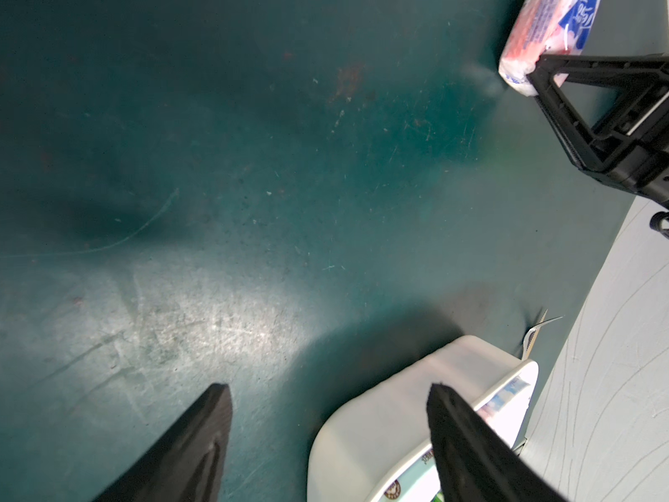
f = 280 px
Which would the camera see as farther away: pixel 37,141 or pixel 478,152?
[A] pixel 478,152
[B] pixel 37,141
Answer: A
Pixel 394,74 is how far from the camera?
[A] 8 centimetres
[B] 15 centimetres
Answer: B
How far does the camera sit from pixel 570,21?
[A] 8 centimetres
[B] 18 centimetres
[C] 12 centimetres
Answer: B
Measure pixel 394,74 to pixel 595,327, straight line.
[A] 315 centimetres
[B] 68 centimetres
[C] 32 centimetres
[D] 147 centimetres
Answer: B
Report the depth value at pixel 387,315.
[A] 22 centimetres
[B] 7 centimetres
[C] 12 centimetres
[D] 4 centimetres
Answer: A
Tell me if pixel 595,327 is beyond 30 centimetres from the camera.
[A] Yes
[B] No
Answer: A
